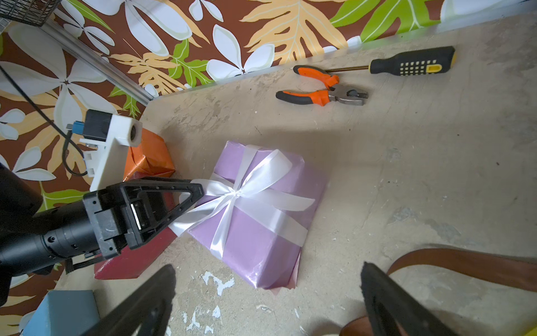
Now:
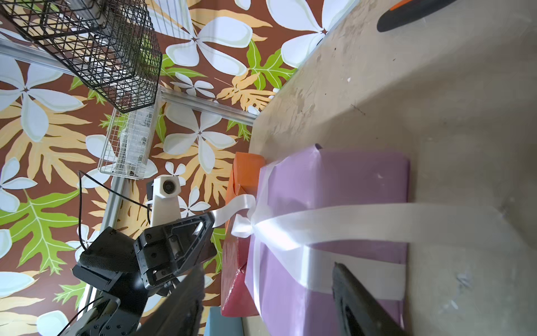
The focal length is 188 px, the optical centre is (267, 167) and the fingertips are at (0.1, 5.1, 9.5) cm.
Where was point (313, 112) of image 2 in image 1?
[227, 121]
